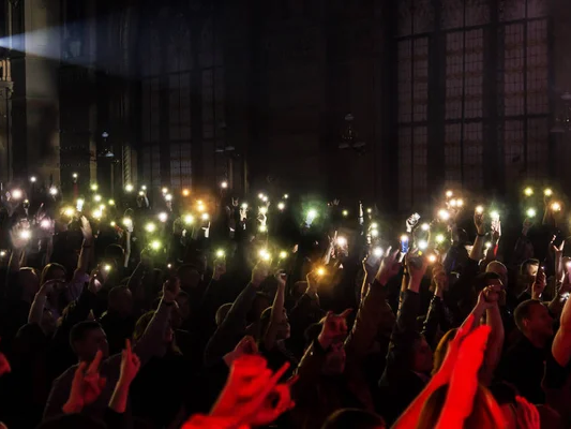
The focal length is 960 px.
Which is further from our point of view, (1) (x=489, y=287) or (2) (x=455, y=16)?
(2) (x=455, y=16)

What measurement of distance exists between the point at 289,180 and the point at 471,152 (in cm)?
561

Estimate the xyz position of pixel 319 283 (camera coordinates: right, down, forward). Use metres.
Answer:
(0.36, 0.72, 10.01)

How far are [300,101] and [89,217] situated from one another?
10.5 m

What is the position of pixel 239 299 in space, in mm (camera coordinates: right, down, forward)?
(-338, 625, 7027)

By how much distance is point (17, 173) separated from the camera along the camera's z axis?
3491 centimetres

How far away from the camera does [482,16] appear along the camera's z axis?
918 inches

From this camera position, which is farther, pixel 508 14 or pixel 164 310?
pixel 508 14

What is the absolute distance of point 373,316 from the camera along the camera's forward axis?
21.7 ft

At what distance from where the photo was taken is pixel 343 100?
2593 cm

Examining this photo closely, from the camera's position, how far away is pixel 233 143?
28.6 metres

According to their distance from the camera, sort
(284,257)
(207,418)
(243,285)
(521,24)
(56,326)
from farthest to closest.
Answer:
(521,24)
(284,257)
(243,285)
(56,326)
(207,418)

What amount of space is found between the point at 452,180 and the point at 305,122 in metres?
4.69

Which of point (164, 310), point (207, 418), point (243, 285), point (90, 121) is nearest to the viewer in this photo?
point (207, 418)

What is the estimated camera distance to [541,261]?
44.9ft

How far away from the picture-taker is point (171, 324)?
7442mm

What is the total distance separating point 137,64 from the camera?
33093mm

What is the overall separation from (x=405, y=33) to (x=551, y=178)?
18.8ft

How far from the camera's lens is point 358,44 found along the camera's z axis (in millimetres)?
25292

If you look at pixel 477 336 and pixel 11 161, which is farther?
pixel 11 161

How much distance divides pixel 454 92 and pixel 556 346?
61.3 feet

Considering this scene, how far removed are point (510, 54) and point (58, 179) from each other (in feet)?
60.8

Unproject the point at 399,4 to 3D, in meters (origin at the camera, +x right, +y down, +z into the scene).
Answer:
(2.93, -5.40, 24.76)
